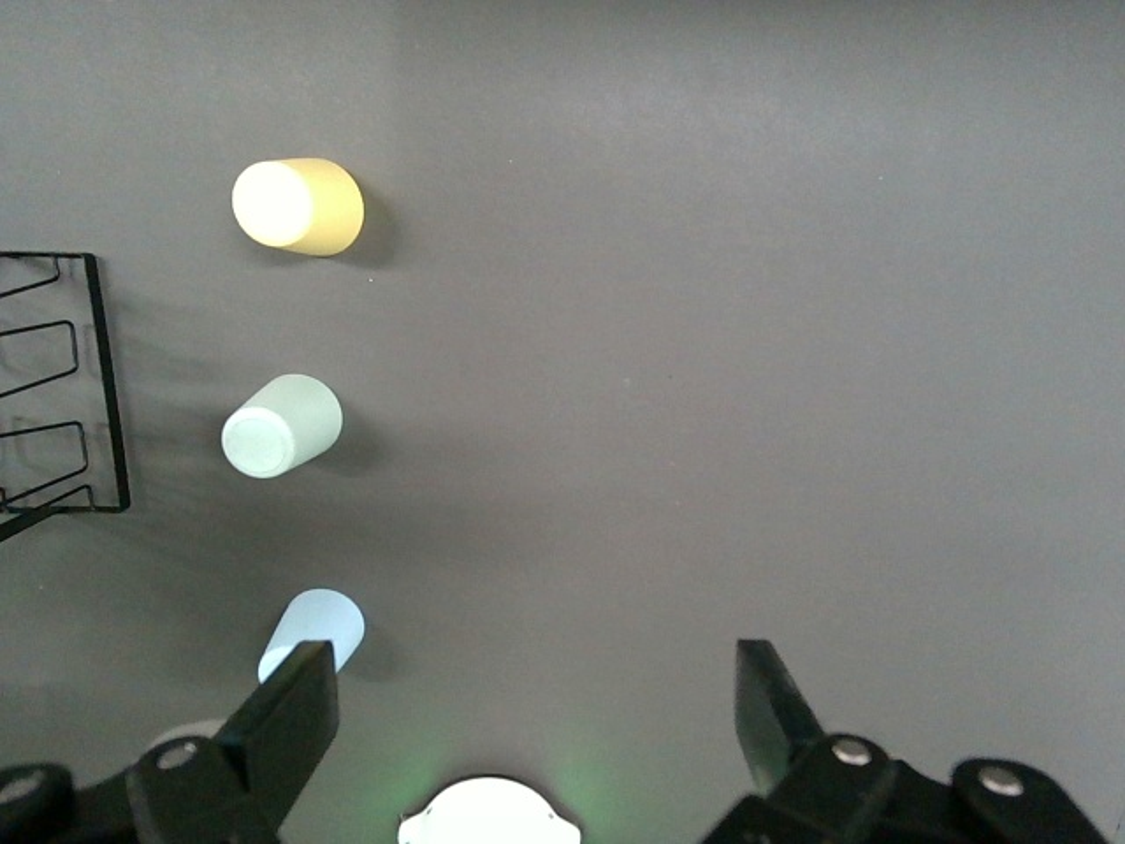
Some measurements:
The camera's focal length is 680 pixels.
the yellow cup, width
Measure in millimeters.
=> 65
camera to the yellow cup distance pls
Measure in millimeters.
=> 465
